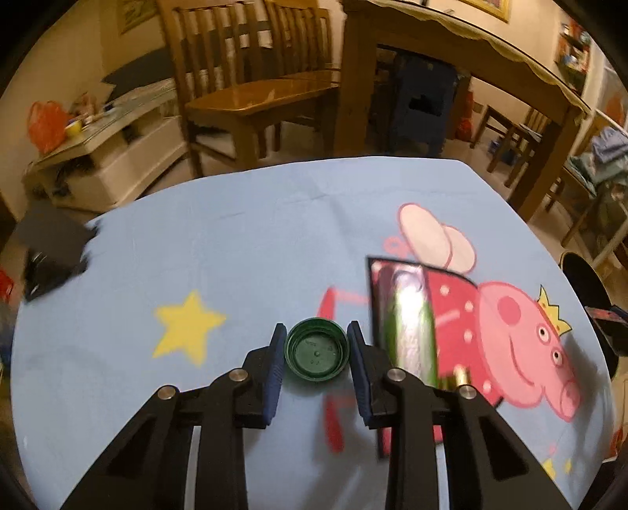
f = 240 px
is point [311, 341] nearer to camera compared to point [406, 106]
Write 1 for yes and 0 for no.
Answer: 1
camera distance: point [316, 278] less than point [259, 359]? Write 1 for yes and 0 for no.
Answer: 0
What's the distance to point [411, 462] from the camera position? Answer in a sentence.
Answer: It's about 4.2 centimetres away.
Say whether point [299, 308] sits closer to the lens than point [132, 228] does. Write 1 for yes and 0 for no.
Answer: 1
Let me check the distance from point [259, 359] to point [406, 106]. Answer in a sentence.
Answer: My estimate is 133.6 centimetres.
